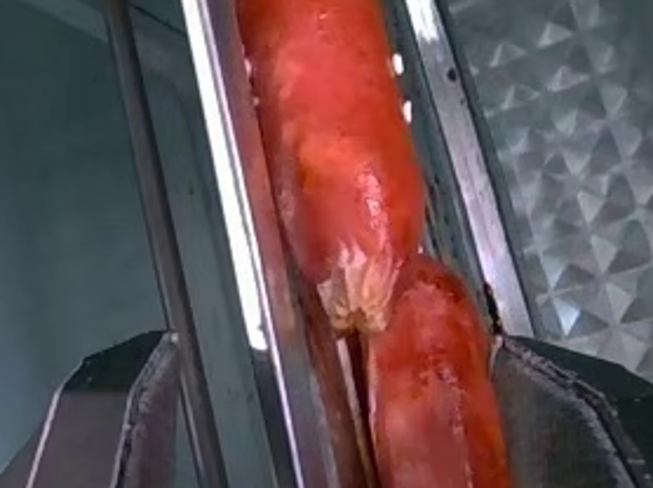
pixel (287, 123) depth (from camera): 11.0 cm
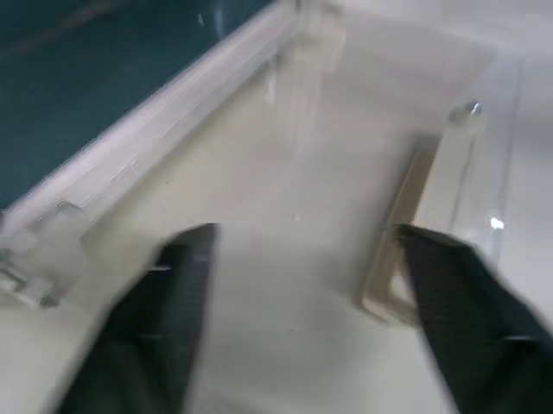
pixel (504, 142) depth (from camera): 21.6 cm
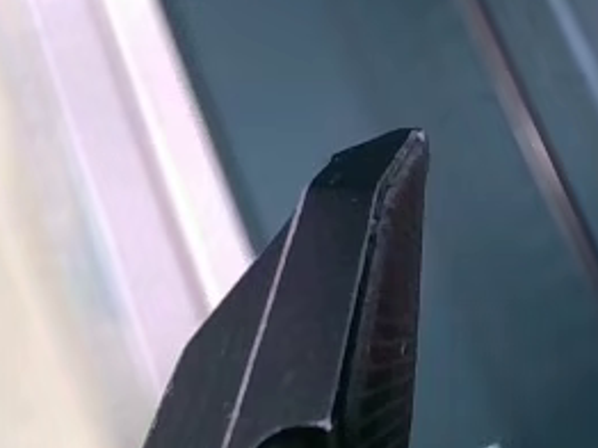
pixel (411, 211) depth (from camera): 8.4 cm
